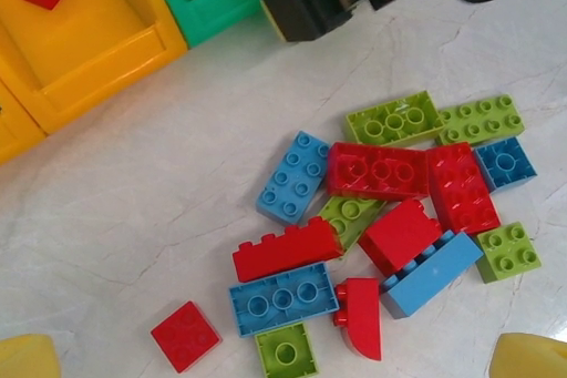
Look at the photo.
Which way across the photo must the blue lego near (284, 298) be dragged so that it reaches the small red square lego near (185, 335)? Select right or left.
(1) right (2) left
-> 2
Say the robot moves its gripper 10cm forward in the direction it's pointing. Would the fingertips end up short of where they'd be level with the blue lego near (284, 298)?
(1) Yes (2) No
-> 1
